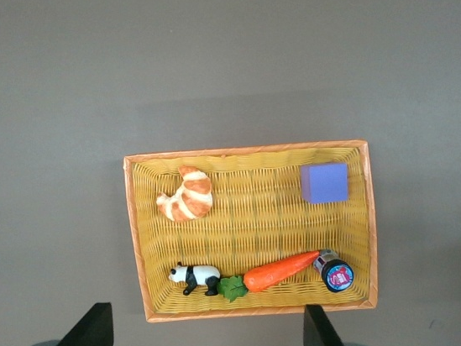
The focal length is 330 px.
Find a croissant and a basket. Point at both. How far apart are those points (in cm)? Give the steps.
Croissant: pixel (191, 201), depth: about 53.8 cm
Basket: pixel (260, 222), depth: about 59.2 cm
Offset in the image plane: about 12.6 cm
Depth offset = 59.2 - 53.8 = 5.4 cm
Total distance = sqrt(offset in the image plane^2 + depth offset^2) = sqrt(12.6^2 + 5.4^2) = 13.7 cm
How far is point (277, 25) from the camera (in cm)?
56.0
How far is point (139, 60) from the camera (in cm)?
56.7
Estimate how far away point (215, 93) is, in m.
0.572
